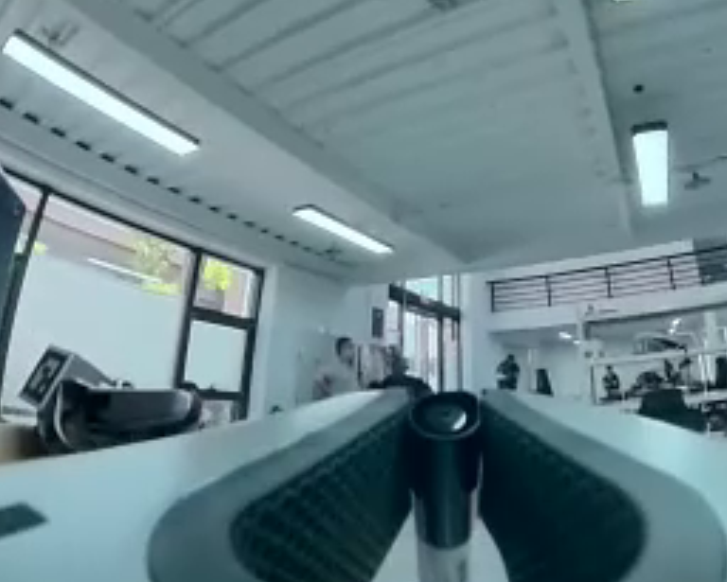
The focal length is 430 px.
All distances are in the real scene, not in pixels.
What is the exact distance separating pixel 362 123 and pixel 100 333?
3.10m

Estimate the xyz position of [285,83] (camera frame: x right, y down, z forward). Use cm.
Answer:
(-48.9, -117.4, 231.6)

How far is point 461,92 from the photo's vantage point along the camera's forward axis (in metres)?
2.24

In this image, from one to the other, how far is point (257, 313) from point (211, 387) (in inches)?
38.93

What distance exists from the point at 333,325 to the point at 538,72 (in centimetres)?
442.3

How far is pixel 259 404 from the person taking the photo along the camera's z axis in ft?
16.28

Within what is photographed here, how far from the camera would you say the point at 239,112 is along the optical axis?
240.9 cm

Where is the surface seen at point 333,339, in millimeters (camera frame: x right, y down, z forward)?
(-349, 565, 5188)

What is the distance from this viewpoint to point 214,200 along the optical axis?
4.18 meters

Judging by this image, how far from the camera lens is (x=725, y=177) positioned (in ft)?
9.45

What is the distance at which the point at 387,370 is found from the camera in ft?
20.18

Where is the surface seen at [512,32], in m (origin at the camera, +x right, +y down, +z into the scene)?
(0.700, -1.230, 1.730)

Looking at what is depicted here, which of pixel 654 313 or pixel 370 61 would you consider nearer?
pixel 370 61

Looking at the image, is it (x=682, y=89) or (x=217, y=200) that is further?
(x=217, y=200)

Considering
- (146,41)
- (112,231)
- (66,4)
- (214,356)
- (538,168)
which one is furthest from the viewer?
(214,356)

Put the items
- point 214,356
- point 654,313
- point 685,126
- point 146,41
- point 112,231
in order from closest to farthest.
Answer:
point 146,41 → point 685,126 → point 654,313 → point 112,231 → point 214,356

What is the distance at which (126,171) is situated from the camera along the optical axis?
366.6cm

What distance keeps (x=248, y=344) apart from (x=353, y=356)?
128.8 centimetres

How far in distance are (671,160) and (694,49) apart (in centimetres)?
135.9

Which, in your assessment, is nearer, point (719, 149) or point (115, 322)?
point (719, 149)

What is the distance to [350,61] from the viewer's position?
207.6cm

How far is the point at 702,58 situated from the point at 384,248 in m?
3.03

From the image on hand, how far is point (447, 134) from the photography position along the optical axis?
8.886 feet
